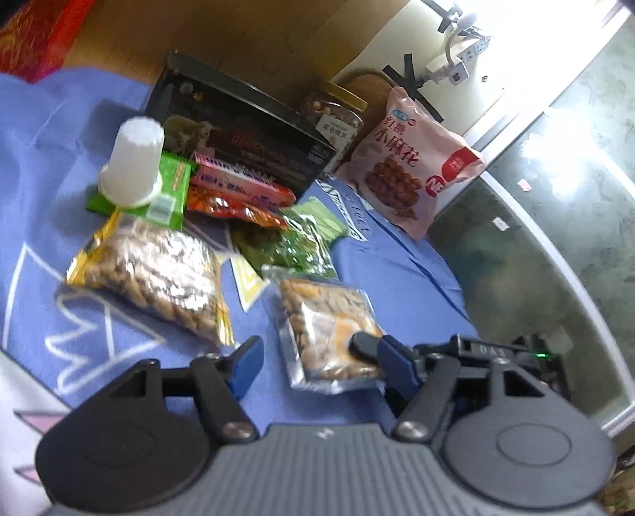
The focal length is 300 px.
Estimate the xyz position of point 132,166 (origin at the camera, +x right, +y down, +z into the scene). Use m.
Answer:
(-0.113, -0.062, 0.139)

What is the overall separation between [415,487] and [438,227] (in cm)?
75.9

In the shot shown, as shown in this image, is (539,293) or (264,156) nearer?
(264,156)

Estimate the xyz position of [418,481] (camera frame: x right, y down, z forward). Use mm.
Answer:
(18, 40, 44)

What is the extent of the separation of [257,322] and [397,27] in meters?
0.547

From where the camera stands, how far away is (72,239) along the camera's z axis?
0.395ft

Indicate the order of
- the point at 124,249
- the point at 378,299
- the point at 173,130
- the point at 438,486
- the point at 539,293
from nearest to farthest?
the point at 438,486 < the point at 124,249 < the point at 173,130 < the point at 378,299 < the point at 539,293

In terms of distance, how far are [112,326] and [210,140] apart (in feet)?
0.611

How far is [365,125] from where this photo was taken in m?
0.528

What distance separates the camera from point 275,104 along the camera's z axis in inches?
13.92

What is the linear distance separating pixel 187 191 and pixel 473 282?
655mm

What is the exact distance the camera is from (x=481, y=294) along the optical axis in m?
0.637

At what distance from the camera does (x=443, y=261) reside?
0.619 m

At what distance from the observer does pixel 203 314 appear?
0.145m

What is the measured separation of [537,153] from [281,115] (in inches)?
23.97

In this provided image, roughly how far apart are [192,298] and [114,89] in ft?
1.016

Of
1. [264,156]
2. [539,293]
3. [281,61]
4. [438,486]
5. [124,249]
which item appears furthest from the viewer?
[539,293]

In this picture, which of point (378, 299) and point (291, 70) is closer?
point (378, 299)

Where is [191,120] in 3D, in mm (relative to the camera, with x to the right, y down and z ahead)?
(-113, -129, 208)

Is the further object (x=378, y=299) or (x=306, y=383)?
(x=378, y=299)

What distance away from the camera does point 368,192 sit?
554 millimetres

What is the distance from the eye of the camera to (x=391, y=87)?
1.606 feet

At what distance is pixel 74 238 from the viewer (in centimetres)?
12.2
